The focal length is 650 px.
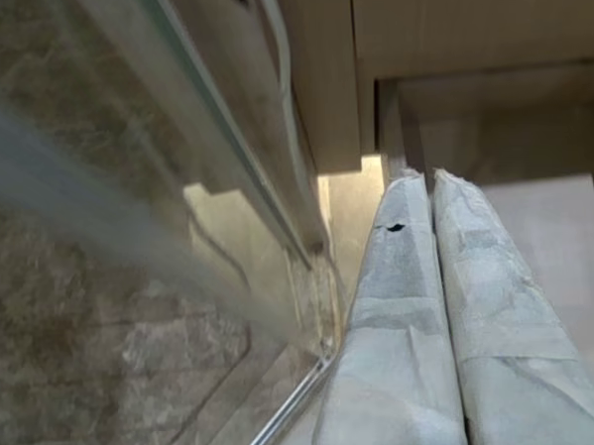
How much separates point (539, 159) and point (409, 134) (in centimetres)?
15.6

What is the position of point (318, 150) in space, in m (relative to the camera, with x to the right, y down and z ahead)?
(0.026, -0.083, 0.739)

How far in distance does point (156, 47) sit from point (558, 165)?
0.553 metres

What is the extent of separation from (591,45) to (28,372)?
0.858 m

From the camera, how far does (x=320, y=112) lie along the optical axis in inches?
25.11

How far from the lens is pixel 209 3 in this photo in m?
0.364

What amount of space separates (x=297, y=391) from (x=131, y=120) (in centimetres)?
68.5

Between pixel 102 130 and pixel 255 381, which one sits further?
pixel 255 381

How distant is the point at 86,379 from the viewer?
0.958 m

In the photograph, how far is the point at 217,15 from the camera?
1.231 ft

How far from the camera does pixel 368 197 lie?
3.280ft

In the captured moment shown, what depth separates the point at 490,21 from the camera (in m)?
0.493

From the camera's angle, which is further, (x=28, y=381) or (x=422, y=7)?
(x=28, y=381)

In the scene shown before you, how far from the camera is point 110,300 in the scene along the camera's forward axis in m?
0.991

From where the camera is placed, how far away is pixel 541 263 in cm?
69.8

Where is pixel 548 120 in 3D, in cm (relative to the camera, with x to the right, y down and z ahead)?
(29.7, -12.1, 73.0)

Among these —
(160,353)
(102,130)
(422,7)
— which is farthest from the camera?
(160,353)

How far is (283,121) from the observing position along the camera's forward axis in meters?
0.529

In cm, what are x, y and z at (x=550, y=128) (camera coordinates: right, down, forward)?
(29.9, -11.1, 72.9)

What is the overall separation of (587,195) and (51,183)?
660 millimetres

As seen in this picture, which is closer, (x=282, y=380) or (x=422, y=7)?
(x=422, y=7)

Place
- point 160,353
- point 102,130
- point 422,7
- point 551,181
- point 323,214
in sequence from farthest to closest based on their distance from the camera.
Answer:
point 160,353 → point 323,214 → point 551,181 → point 422,7 → point 102,130
